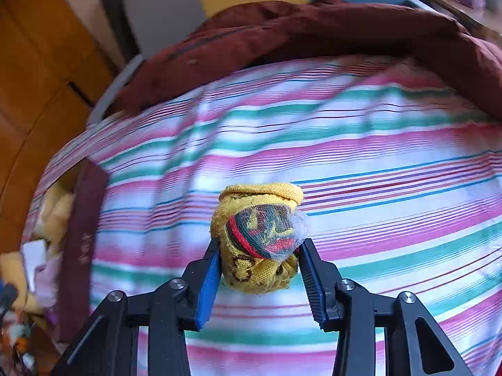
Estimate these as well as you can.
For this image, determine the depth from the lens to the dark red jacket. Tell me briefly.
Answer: The camera is 23.3 cm from the dark red jacket.
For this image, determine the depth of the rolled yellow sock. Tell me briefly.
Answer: The camera is 9.7 cm from the rolled yellow sock.
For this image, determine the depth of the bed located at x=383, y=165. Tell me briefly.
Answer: The camera is 17.1 cm from the bed.
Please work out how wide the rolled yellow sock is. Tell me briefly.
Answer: My estimate is 4.5 cm.
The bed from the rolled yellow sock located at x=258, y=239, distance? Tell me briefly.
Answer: Approximately 14.2 cm.
